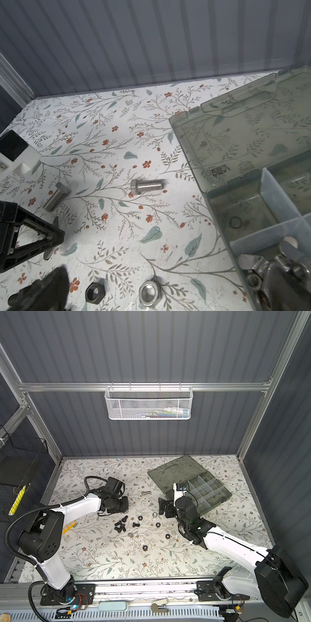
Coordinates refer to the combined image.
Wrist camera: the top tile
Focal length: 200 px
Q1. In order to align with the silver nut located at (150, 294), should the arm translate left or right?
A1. Left.

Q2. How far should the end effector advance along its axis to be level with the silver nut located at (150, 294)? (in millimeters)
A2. 85 millimeters.

